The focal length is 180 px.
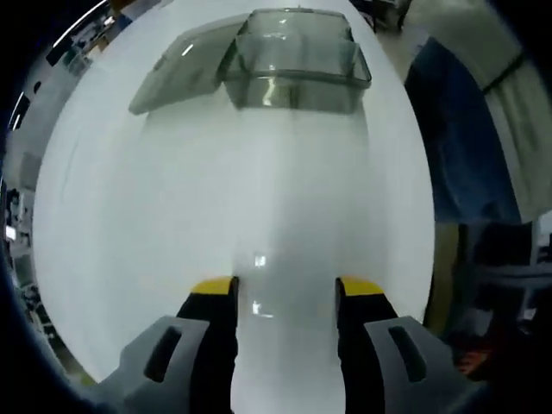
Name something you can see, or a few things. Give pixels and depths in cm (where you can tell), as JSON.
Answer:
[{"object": "lid", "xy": [178, 69], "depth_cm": 16.1}, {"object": "box", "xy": [297, 56], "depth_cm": 16.9}, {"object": "small transparent divider", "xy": [260, 285]}]

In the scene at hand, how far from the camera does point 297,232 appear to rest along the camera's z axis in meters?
0.131

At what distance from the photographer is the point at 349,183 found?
0.138 meters

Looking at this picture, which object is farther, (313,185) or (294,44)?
(294,44)

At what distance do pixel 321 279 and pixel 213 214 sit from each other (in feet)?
0.312

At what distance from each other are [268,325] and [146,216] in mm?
143

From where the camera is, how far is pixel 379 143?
14.5 cm

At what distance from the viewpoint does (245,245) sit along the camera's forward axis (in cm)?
13.0

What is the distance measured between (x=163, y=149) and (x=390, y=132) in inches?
8.76

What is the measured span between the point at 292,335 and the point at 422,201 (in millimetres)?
161

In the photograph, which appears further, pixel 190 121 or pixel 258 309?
pixel 190 121

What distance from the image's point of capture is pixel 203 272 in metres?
0.126

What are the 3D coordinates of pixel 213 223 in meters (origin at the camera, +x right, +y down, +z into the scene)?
(-0.055, 0.018, 0.133)

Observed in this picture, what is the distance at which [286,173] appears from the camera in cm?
14.0

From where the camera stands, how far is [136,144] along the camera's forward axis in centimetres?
15.0

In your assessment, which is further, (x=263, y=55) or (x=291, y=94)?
(x=263, y=55)

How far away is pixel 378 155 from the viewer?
0.143 meters

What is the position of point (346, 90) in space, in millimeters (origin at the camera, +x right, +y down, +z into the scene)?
(47, -85, 118)
